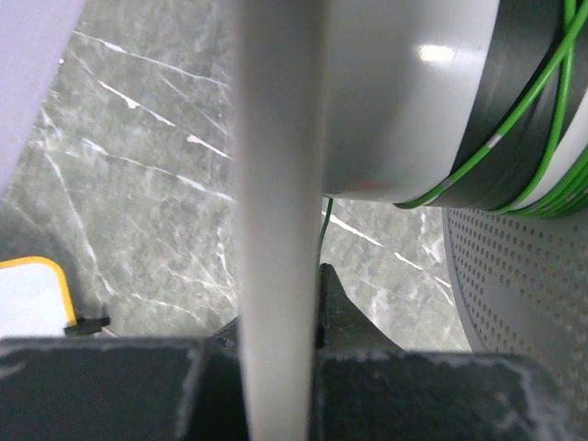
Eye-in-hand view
Relative to the camera, the surface at column 220, row 26 sits at a depth of 38.1 centimeters.
Relative to the camera, the surface at column 180, row 170 sits at a depth of 40.0 centimeters.
Looking at the surface at column 96, row 303 and the surface at column 491, row 38, the camera sits closer to the surface at column 491, row 38.
Depth-wise, of the surface at column 41, row 138 and the surface at column 402, row 296, the nearer is the surface at column 402, row 296.
Seen from the camera, the surface at column 175, row 61 lies at a depth of 39.4 centimeters.
A string stretched from the surface at column 41, row 138 to the surface at column 402, row 296 would measure 40.1 centimeters.
The real-world distance between the surface at column 491, row 38 and the surface at column 180, row 170 is approximately 36.0 centimeters.
The direct distance between the surface at column 175, row 61 and the surface at column 96, row 303 works out to 26.1 centimeters.
